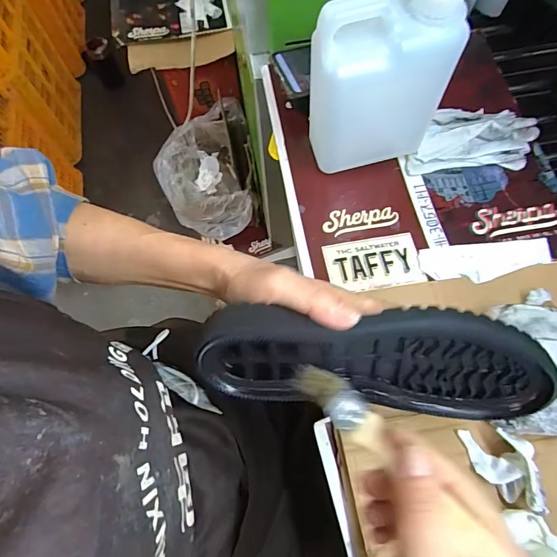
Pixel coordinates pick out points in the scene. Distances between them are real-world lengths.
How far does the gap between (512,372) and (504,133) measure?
35.0cm

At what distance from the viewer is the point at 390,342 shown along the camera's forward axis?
252 millimetres

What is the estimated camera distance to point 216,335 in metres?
0.244

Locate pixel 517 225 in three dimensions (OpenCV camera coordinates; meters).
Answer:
(0.280, -0.062, 0.455)

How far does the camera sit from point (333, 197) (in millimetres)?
476

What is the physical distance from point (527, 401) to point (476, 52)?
0.507 meters

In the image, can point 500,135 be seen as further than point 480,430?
Yes

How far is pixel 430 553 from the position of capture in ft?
0.565

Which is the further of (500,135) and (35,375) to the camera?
(500,135)

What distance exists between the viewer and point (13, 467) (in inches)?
5.00

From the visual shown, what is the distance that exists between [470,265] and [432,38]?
22.8cm

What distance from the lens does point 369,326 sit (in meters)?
0.238

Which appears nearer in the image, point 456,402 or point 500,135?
point 456,402

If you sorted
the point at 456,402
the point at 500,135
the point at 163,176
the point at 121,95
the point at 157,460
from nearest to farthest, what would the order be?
the point at 157,460 < the point at 456,402 < the point at 500,135 < the point at 163,176 < the point at 121,95

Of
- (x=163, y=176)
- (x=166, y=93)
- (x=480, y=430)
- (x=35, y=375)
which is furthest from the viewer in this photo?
(x=166, y=93)

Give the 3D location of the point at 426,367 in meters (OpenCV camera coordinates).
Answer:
(0.102, 0.062, 0.270)

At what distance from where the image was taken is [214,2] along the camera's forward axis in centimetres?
118.1

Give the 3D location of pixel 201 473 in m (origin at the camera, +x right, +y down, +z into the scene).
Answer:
(-0.066, 0.167, 0.332)

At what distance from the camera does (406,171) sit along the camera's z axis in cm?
48.5

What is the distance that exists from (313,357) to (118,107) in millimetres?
1772

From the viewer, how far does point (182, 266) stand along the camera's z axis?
30.6 centimetres

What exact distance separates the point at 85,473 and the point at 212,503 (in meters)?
0.206

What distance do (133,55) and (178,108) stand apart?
28.5 centimetres
